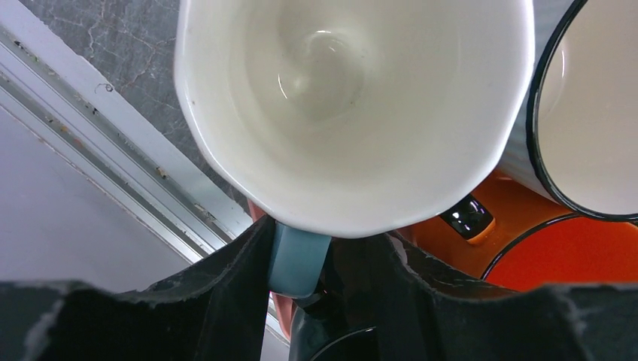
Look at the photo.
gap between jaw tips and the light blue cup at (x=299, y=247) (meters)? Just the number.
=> 0.036
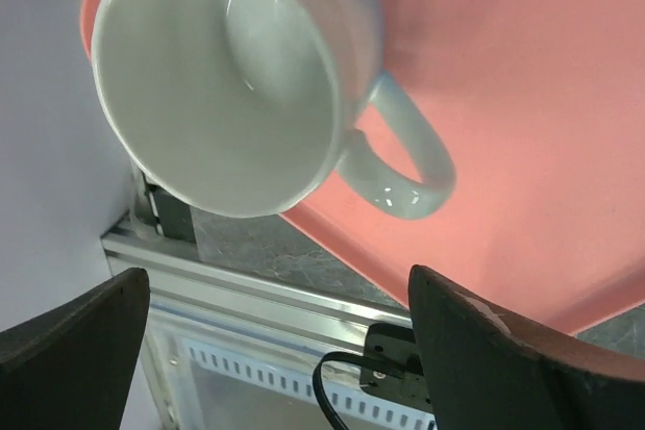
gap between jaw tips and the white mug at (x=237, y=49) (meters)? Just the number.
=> 0.116
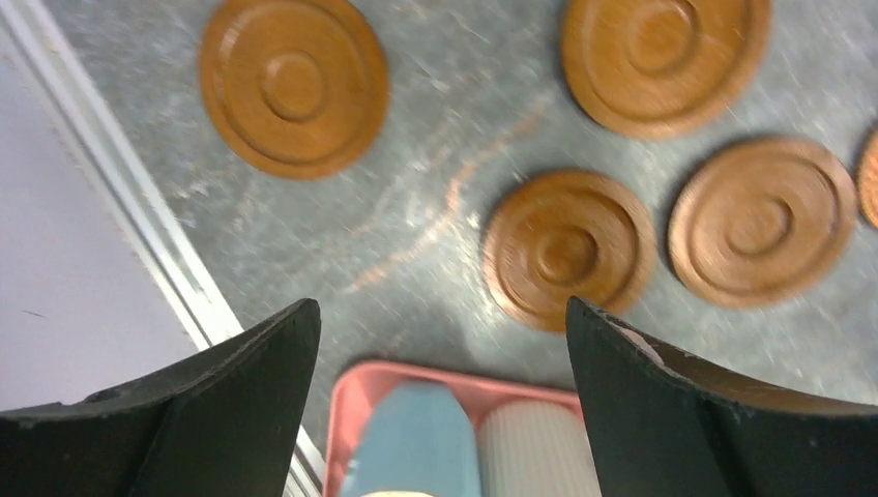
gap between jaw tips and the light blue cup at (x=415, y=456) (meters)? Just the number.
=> 0.132
